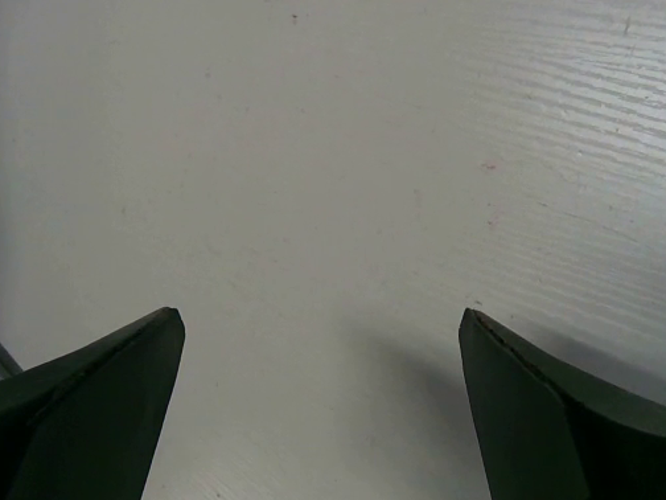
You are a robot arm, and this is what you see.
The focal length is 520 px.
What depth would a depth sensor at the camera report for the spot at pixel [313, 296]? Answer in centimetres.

25.5 centimetres.

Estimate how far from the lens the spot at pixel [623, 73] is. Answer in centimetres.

16.6 centimetres.

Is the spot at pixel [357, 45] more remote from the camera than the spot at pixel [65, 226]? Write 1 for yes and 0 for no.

0

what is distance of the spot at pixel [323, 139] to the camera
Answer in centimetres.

24.8 centimetres.

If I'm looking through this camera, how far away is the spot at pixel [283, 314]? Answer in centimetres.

26.9 centimetres.

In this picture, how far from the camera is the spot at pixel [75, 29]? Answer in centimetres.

39.9 centimetres.

